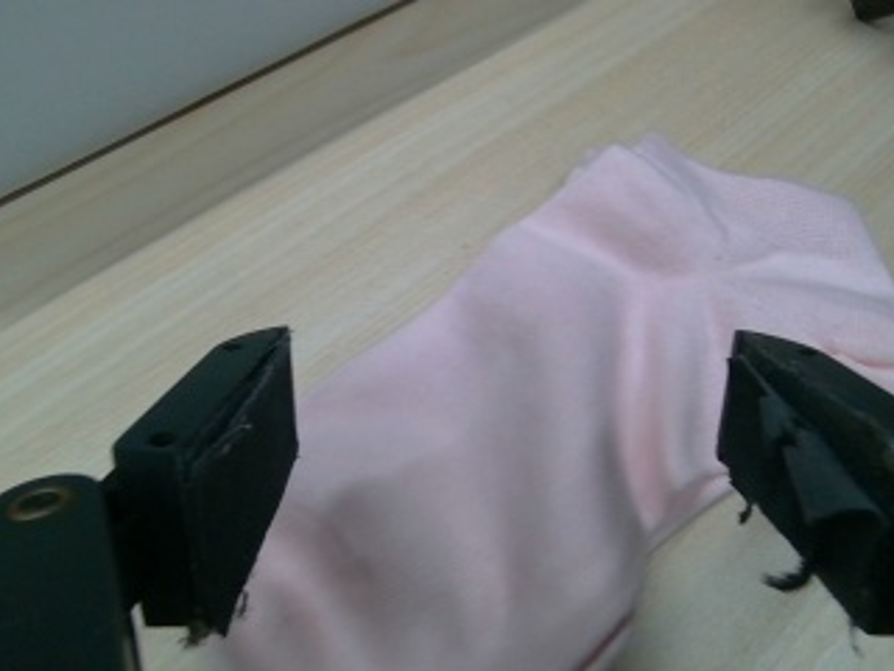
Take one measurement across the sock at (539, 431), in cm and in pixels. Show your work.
Physical size ~ 8.0 cm
Edges: (446, 297), (641, 577)
Size in the image = sqrt((641 - 446)**2 + (577 - 297)**2) = 341 px
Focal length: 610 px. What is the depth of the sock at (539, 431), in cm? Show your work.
Distance = focal length * physical size / size in the image = 610 * 8.0 / 341 = 14.3 cm
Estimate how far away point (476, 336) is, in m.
0.153
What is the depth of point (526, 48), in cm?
21.4
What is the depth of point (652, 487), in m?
0.134
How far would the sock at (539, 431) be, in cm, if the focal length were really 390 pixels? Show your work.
Distance = focal length * physical size / size in the image = 390 * 8.0 / 341 = 9.1 cm
